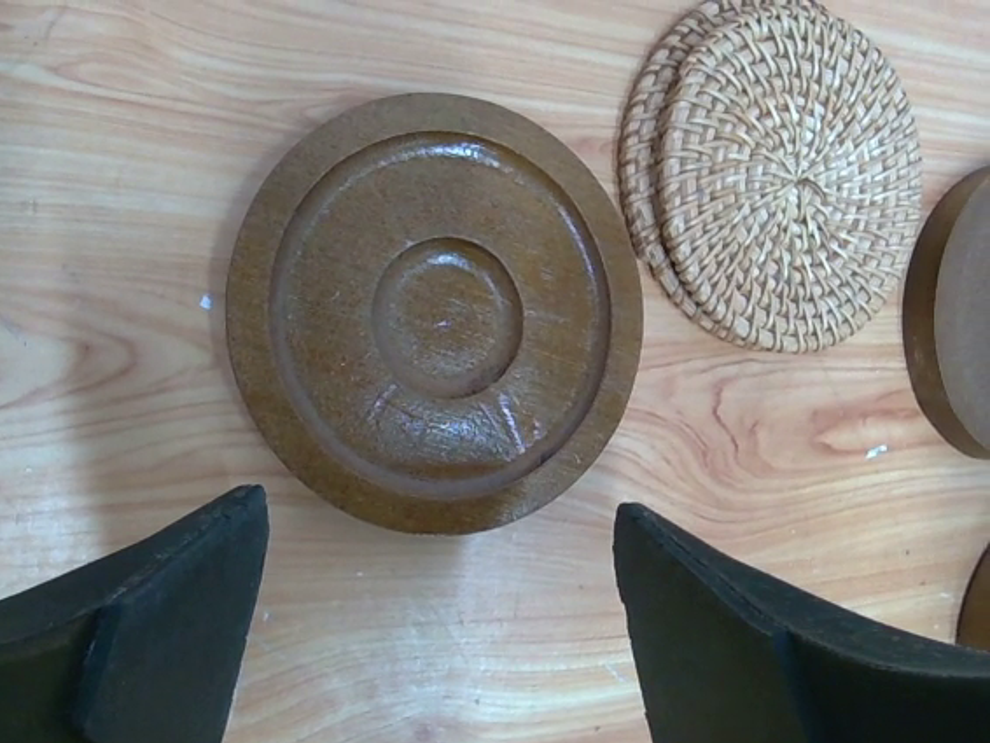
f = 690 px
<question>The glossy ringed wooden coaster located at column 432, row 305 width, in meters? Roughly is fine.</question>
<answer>My estimate is 0.11m.</answer>
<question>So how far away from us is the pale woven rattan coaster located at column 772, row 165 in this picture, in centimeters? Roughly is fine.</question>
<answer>About 20cm from the camera.</answer>
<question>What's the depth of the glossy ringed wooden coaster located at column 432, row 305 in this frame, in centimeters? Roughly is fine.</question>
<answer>17cm, roughly.</answer>
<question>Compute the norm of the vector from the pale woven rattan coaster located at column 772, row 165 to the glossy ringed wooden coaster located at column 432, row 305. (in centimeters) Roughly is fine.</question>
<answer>~11cm</answer>
